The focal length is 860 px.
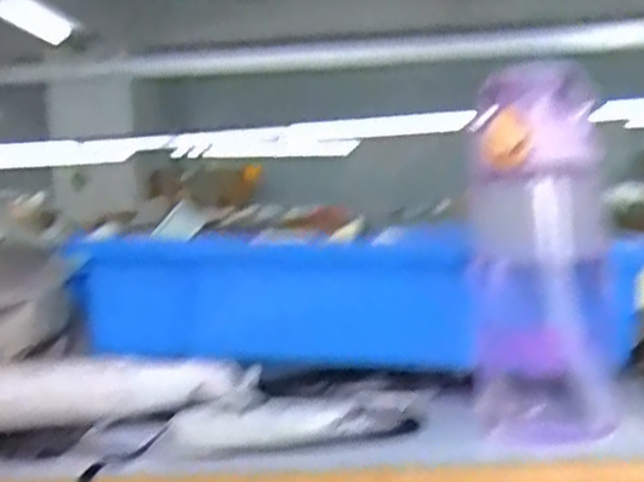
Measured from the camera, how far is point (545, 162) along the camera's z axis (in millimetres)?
443

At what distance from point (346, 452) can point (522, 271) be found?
0.135 m

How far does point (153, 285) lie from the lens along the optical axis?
1.861 ft

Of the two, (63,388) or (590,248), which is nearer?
(590,248)

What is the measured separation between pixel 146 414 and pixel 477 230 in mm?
229

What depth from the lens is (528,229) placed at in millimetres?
455

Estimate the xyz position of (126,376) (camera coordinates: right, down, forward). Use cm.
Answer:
(-12.0, 8.3, 52.2)

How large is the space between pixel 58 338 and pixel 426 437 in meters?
0.273

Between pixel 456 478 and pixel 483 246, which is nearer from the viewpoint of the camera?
pixel 456 478

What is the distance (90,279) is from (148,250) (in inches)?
2.55

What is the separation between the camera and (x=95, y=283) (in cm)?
58.5

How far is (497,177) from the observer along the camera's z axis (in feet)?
1.461

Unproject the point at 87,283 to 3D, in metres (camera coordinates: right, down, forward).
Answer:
(-0.163, 0.030, 0.592)

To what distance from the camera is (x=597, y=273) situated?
1.511ft

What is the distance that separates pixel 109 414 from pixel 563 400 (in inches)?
10.53

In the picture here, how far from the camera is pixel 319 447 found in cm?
44.8

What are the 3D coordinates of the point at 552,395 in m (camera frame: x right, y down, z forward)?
(0.132, 0.089, 0.493)

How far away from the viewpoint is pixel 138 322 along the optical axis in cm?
57.7

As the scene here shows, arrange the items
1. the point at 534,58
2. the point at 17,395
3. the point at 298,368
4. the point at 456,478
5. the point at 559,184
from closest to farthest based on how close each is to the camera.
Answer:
the point at 456,478 → the point at 559,184 → the point at 17,395 → the point at 298,368 → the point at 534,58

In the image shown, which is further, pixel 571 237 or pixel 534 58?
pixel 534 58

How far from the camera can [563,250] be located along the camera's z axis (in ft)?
1.470

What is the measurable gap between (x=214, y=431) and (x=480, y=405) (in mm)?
149

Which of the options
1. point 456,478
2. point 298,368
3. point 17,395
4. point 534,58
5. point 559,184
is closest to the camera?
point 456,478
